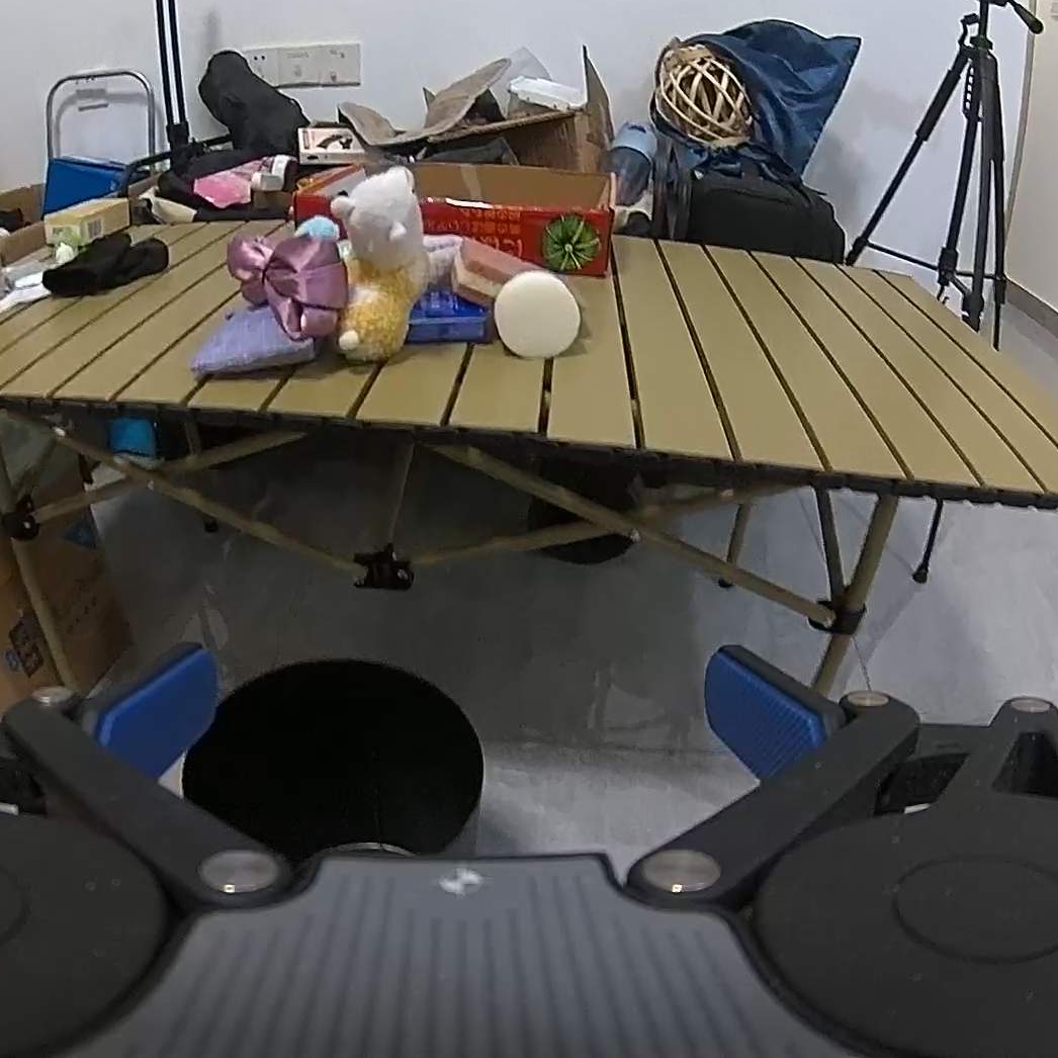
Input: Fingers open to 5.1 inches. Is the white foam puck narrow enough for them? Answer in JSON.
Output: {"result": true}
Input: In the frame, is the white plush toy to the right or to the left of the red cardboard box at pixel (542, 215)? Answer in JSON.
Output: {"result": "left"}
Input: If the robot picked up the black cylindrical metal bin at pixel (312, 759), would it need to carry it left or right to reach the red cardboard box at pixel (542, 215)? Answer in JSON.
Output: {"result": "right"}
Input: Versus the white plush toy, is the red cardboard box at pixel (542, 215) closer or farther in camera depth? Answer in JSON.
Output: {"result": "farther"}
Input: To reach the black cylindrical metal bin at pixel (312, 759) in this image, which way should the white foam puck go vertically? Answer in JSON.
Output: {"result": "down"}
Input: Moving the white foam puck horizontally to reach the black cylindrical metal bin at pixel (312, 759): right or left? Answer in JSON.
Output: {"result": "left"}
